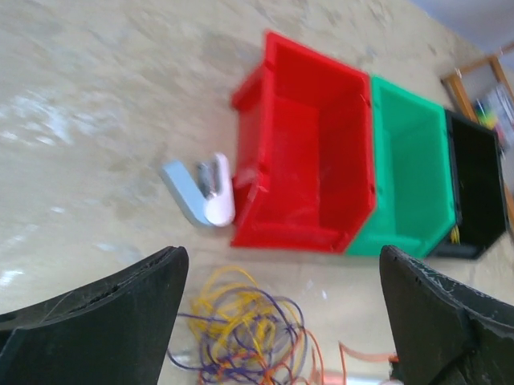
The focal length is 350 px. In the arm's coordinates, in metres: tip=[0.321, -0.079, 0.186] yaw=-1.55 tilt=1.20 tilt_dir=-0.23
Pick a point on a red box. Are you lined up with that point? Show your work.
Red box: pixel (305, 170)
Where the gripper would land if it went straight down: (176, 275)
Error right in the picture: about 0.124 m
Error up in the picture: about 0.118 m
Picture right, in the arm's axes = (cos(yaw), sin(yaw)) = (cos(-1.55), sin(-1.55)) = (0.021, -1.000)
Picture up, in the arm's axes = (-sin(yaw), cos(yaw)) = (1.000, 0.021)
Move = error right * picture right + error up * picture up = 0.124 * (0.021, -1.000) + 0.118 * (1.000, 0.021) = (0.121, -0.122) m
Target = tip + move = (0.321, -0.079) + (0.121, -0.122) = (0.442, -0.201) m
Distance to move = sqrt(0.121^2 + (-0.122)^2) = 0.172 m
Lined up (within 0.02 m)? 0.172 >= 0.02, so no
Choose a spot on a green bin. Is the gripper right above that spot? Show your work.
Green bin: pixel (411, 220)
Where the gripper would land if it went straight down: (176, 275)
Error right in the picture: about 0.265 m
Error up in the picture: about 0.076 m
Picture right, in the arm's axes = (cos(yaw), sin(yaw)) = (cos(-1.55), sin(-1.55)) = (0.021, -1.000)
Picture up, in the arm's axes = (-sin(yaw), cos(yaw)) = (1.000, 0.021)
Move = error right * picture right + error up * picture up = 0.265 * (0.021, -1.000) + 0.076 * (1.000, 0.021) = (0.082, -0.263) m
Target = tip + move = (0.321, -0.079) + (0.082, -0.263) = (0.403, -0.342) m
Distance to move = sqrt(0.082^2 + (-0.263)^2) = 0.275 m
Lined up (within 0.02 m)? 0.275 >= 0.02, so no
